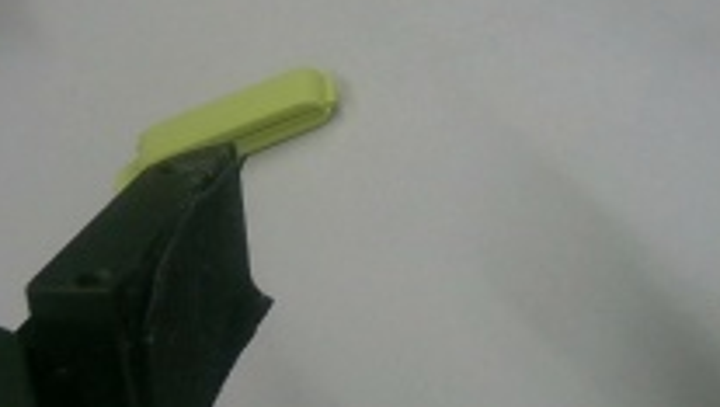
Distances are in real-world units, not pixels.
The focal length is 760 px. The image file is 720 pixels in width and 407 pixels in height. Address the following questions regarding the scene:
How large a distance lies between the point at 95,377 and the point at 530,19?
14.5 cm

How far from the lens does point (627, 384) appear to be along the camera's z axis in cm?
13.0

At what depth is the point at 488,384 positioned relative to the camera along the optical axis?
14.2cm

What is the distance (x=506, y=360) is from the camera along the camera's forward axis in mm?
143

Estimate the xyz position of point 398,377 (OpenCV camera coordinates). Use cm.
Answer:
(0.8, 3.5, 15.2)

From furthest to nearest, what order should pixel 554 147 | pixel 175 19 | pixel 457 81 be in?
pixel 175 19 → pixel 457 81 → pixel 554 147

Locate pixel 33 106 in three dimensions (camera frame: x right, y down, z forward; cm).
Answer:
(-10.5, -3.2, 25.9)

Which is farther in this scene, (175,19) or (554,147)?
(175,19)

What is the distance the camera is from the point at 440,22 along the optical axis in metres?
0.20

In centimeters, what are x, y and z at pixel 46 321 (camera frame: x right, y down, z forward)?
(-2.8, 1.1, 7.1)

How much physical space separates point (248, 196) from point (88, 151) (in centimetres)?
6.6

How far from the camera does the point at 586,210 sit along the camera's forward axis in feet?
0.50

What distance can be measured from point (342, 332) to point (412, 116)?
0.06 m

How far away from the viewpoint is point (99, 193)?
0.729 ft

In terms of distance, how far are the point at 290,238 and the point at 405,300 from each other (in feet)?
0.12

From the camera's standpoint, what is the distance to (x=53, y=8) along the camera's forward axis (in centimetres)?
28.5

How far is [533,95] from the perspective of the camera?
172 millimetres

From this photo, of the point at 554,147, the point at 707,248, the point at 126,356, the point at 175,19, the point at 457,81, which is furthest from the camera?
the point at 175,19

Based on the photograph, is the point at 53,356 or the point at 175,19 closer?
the point at 53,356

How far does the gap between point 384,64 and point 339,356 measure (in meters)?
0.08

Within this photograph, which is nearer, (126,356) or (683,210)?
(126,356)

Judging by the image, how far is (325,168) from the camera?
7.44 inches

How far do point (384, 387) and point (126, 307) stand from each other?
0.09m
